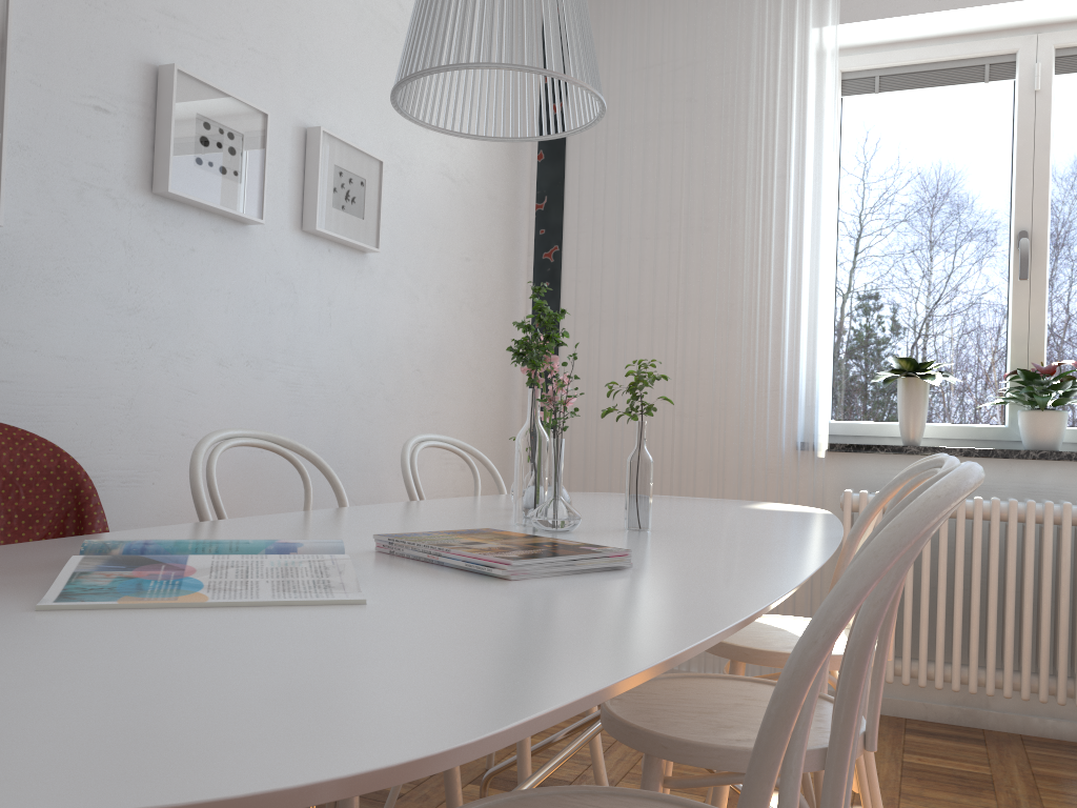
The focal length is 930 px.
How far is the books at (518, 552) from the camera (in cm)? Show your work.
Edge pixels: (374, 534), (605, 569)
Real span ≈ 28.9 cm
Span in pixels = √((605 - 374)² + (569 - 534)²) = 234 px
Distance from the camera = focal length · real span / span in pixels = 930 · 28.9 / 234 = 114.9 cm
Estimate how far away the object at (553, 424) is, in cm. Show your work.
Edge pixels: (544, 328), (557, 523)
Real span ≈ 37.0 cm
Span in pixels = √((557 - 544)² + (523 - 328)²) = 195 px
Distance from the camera = focal length · real span / span in pixels = 930 · 37.0 / 195 = 176.5 cm
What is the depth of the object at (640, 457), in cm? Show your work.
Edge pixels: (657, 361), (627, 528)
Real span ≈ 29.1 cm
Span in pixels = √((657 - 627)² + (528 - 361)²) = 170 px
Distance from the camera = focal length · real span / span in pixels = 930 · 29.1 / 170 = 159.2 cm
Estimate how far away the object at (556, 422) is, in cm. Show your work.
Edge pixels: (556, 354), (555, 531)
Real span ≈ 28.8 cm
Span in pixels = √((556 - 555)² + (531 - 354)²) = 177 px
Distance from the camera = focal length · real span / span in pixels = 930 · 28.8 / 177 = 151.3 cm
